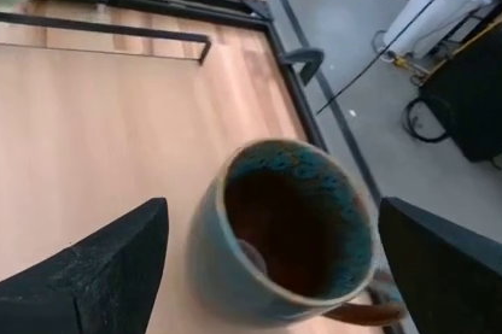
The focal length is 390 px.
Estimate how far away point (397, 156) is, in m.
2.137
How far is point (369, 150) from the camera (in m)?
2.074
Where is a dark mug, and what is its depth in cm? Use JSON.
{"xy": [281, 240], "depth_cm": 28.6}
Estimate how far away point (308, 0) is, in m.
2.805
